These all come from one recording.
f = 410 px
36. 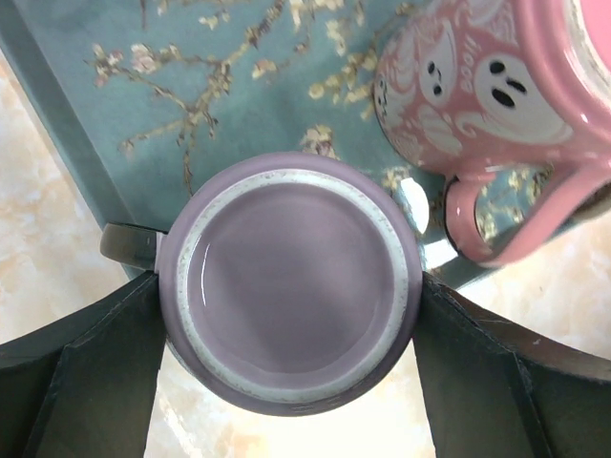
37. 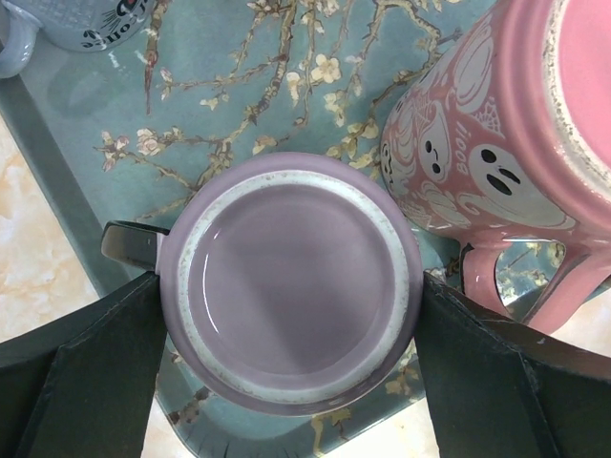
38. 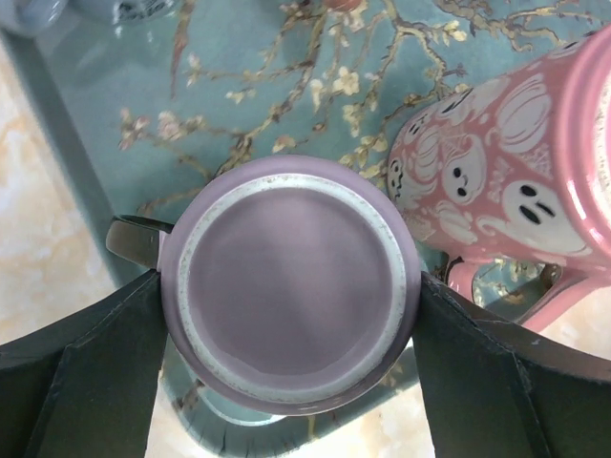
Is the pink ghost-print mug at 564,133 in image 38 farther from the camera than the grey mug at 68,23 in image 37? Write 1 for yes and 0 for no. 0
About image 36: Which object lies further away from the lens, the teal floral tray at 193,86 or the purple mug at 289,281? teal floral tray
